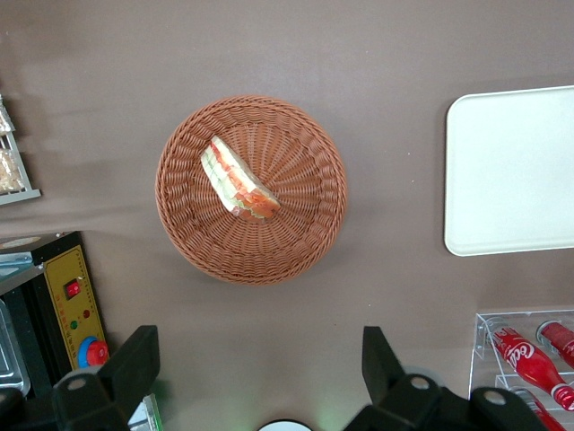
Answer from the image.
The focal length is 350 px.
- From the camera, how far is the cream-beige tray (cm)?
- 56.8 cm
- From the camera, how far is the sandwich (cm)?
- 47.2 cm
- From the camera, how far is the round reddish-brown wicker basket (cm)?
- 58.3 cm
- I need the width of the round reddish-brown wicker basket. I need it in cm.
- 29.2 cm
